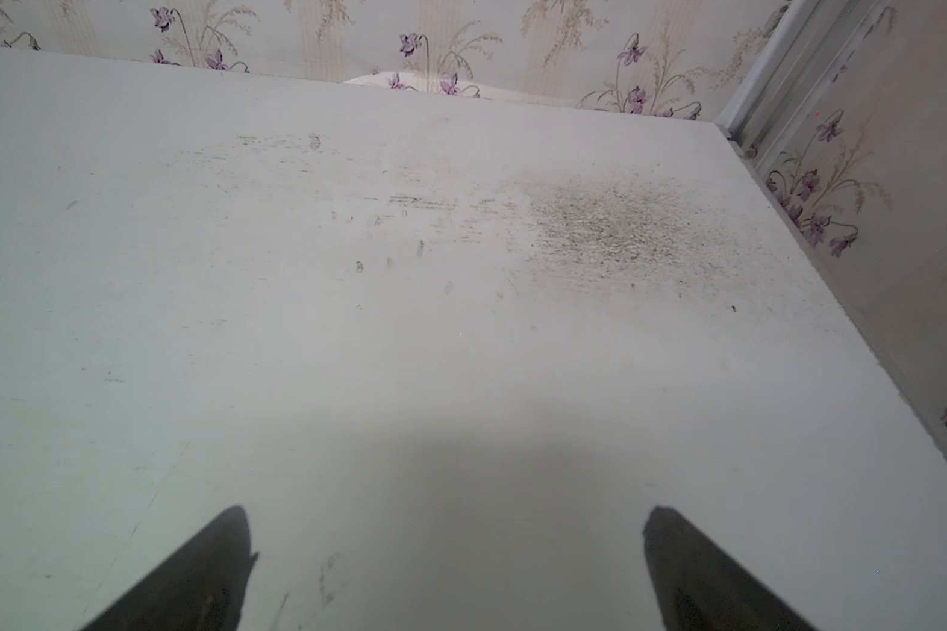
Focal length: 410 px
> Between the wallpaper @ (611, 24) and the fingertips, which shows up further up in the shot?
the wallpaper @ (611, 24)
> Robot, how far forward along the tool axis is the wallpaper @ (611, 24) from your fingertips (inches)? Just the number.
14.7
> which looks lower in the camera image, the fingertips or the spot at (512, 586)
the spot at (512, 586)
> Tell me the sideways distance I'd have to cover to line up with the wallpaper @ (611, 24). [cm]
15.8 to the right
